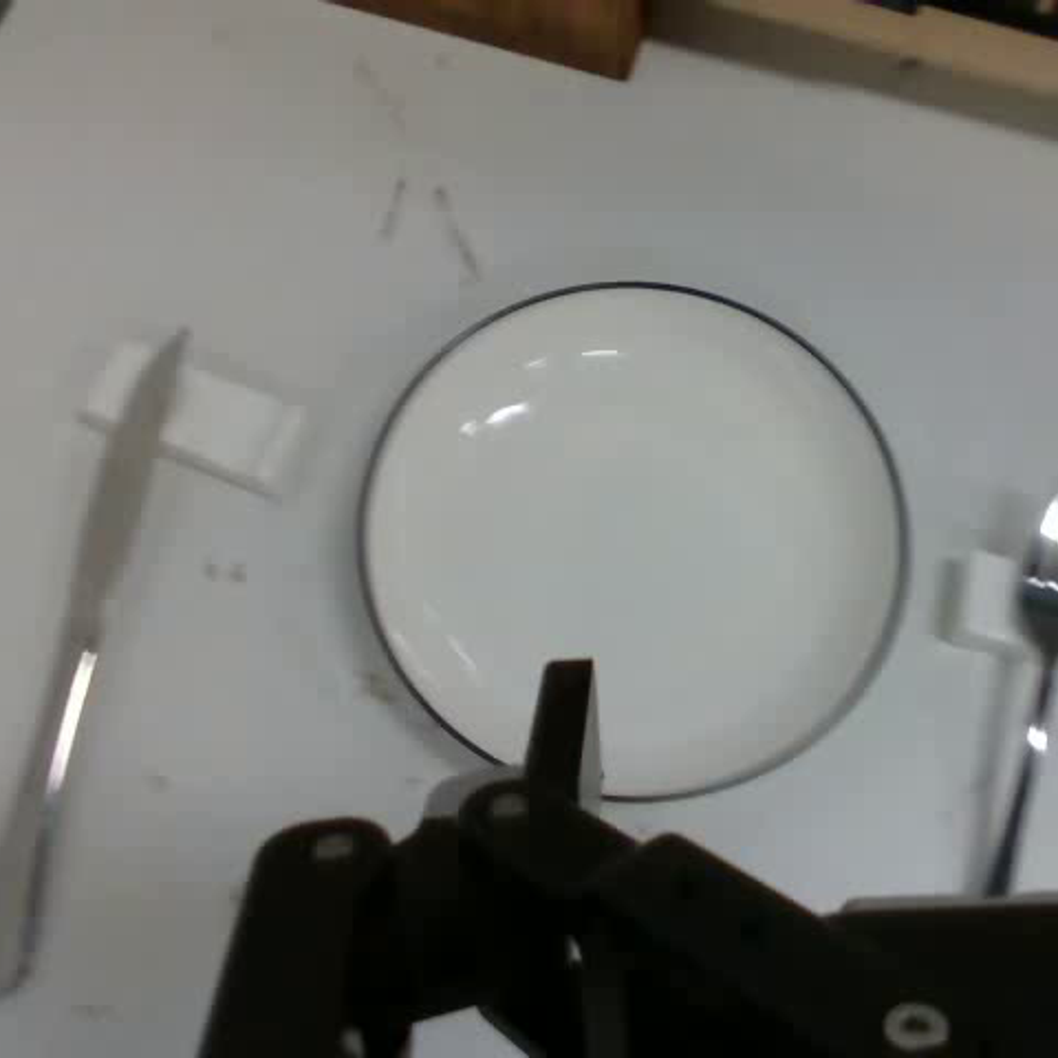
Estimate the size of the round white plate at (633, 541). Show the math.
Actual size ~ 18.4 cm
Edge pixels: (362, 542), (907, 542)
Size in pixels = 907 - 362 = 545 px
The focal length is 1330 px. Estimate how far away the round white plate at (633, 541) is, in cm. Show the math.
Depth = focal length * actual size / size in pixels = 1330 * 18.4 / 545 = 44.9 cm
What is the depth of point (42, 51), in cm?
52.9
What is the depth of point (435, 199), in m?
0.516
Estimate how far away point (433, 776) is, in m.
0.443
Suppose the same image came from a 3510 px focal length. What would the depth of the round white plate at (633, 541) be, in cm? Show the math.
Depth = focal length * actual size / size in pixels = 3510 * 18.4 / 545 = 118.5 cm
